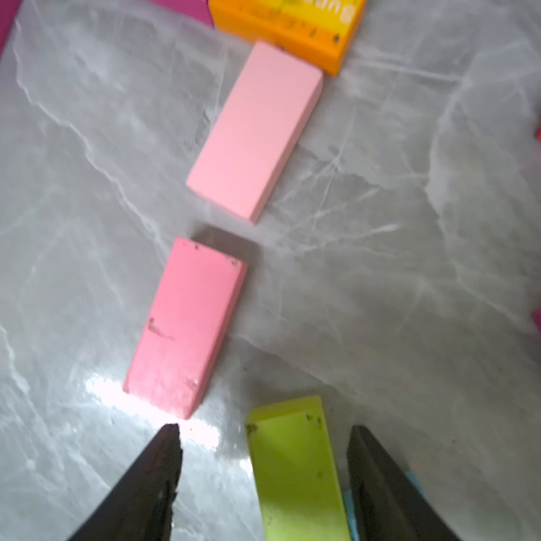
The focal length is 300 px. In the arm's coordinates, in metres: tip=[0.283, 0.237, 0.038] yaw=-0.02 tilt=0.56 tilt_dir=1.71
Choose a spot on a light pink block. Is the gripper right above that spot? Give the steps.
Light pink block: at (254, 128)
Where the gripper would land: (270, 422)
Offset right in the picture: about -0.006 m
Offset up in the picture: about 0.103 m
Picture right, in the arm's axes = (cos(yaw), sin(yaw)) = (cos(-0.02), sin(-0.02)) = (1.000, -0.020)
Picture up, in the arm's axes = (-sin(yaw), cos(yaw)) = (0.020, 1.000)
Move = offset right * picture right + offset up * picture up = -0.006 * (1.000, -0.020) + 0.103 * (0.020, 1.000) = (-0.004, 0.103) m
Goal = tip + move = (0.283, 0.237) + (-0.004, 0.103) = (0.279, 0.340) m
Length of the move = sqrt((-0.004)^2 + 0.103^2) = 0.103 m
Lined up (within 0.02 m)? 0.103 >= 0.02, so no
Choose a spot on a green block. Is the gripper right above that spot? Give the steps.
Green block: at (296, 468)
Where the gripper would land: (270, 422)
Offset right in the picture: about 0.010 m
Offset up in the picture: about -0.015 m
Picture right, in the arm's axes = (cos(yaw), sin(yaw)) = (cos(-0.02), sin(-0.02)) = (1.000, -0.020)
Picture up, in the arm's axes = (-sin(yaw), cos(yaw)) = (0.020, 1.000)
Move = offset right * picture right + offset up * picture up = 0.010 * (1.000, -0.020) + (-0.015) * (0.020, 1.000) = (0.010, -0.015) m
Goal = tip + move = (0.283, 0.237) + (0.010, -0.015) = (0.293, 0.222) m
Length of the move = sqrt(0.010^2 + (-0.015)^2) = 0.018 m
Lined up (within 0.02 m)? 0.018 < 0.02, so yes
